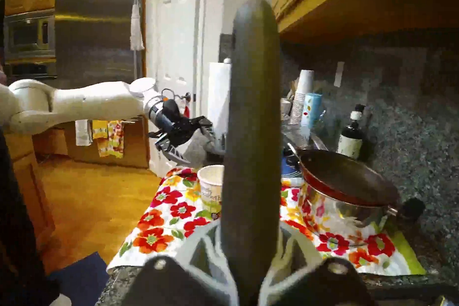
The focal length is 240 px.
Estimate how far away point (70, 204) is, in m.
1.832
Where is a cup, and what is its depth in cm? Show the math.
Pixel: (211, 175)
Edges: (208, 210), (211, 165)
Size in pixels = √((211 - 208)² + (210 - 165)²) = 45 px
Actual size ≈ 9.5 cm
Depth = focal length · actual size / size in pixels = 240 · 9.5 / 45 = 50.7 cm
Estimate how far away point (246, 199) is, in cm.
8.4
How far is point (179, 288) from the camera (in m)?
0.068
